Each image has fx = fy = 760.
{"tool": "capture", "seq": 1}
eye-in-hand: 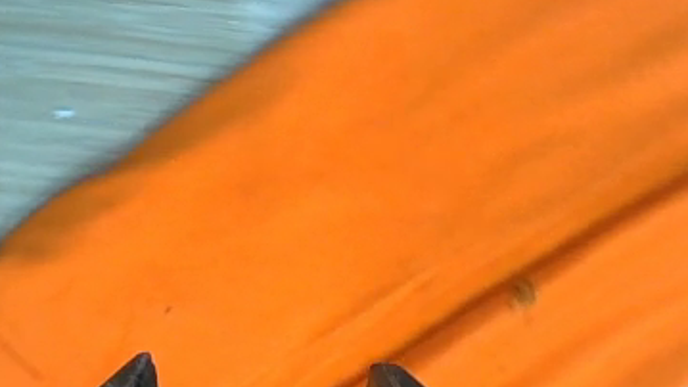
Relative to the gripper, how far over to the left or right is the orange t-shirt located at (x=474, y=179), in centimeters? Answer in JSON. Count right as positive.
{"right_cm": 7.3}
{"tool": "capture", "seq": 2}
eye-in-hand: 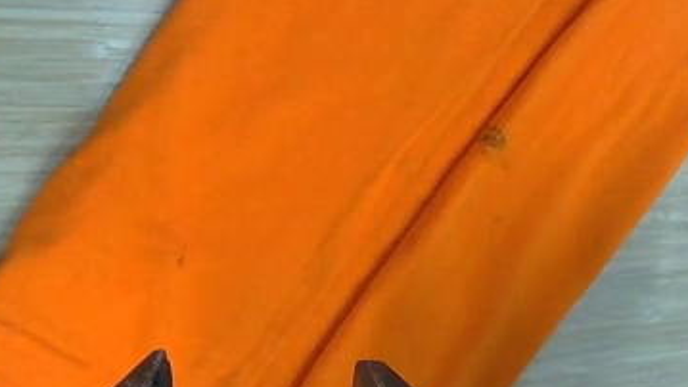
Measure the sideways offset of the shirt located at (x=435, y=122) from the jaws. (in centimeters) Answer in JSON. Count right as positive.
{"right_cm": 6.5}
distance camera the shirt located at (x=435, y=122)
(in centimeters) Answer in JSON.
{"estimate_cm": 29.7}
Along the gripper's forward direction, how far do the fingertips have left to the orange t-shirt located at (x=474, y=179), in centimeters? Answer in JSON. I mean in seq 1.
{"estimate_cm": 11.8}
